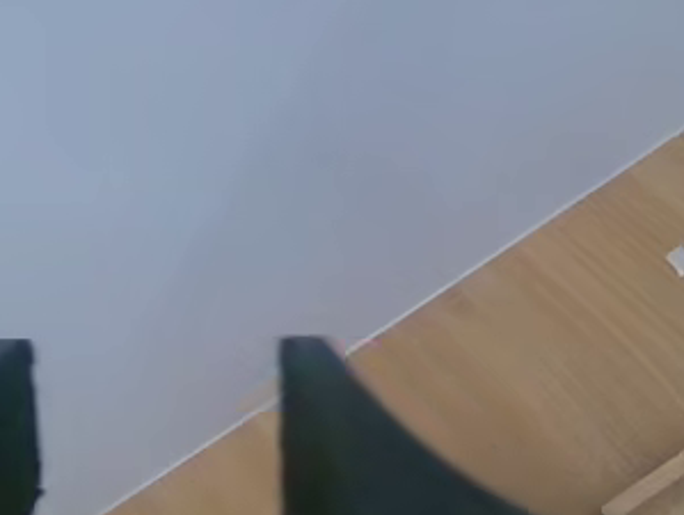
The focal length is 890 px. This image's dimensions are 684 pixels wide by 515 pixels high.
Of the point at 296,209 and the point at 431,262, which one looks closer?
the point at 296,209

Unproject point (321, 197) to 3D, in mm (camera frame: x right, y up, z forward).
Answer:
(-10, 28, 416)

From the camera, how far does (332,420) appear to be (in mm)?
94

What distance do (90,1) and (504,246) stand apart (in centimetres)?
32.2

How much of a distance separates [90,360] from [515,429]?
8.72 inches

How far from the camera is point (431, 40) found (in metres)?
0.382

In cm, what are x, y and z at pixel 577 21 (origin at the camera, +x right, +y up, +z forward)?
(11.2, 11.3, 42.8)

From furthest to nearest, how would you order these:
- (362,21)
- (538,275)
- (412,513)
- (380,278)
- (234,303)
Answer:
(538,275) > (380,278) > (234,303) > (362,21) > (412,513)

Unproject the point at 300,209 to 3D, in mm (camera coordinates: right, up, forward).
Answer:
(-20, 23, 414)

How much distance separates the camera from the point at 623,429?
0.472m

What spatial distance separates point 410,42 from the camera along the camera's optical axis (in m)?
0.375

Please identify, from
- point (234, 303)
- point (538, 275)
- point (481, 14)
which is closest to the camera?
point (481, 14)

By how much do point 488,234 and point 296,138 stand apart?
0.582 ft

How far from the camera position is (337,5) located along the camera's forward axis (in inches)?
13.35

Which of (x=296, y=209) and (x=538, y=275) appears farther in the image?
(x=538, y=275)

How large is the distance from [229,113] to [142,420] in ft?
0.634

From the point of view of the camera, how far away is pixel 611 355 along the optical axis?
493 millimetres

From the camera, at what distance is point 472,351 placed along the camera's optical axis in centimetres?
51.2

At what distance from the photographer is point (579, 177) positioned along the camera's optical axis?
0.530m

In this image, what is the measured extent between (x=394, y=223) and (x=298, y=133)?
101 mm

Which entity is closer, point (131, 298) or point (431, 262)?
point (131, 298)

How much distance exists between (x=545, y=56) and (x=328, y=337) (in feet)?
0.627

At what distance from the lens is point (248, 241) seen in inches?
16.14
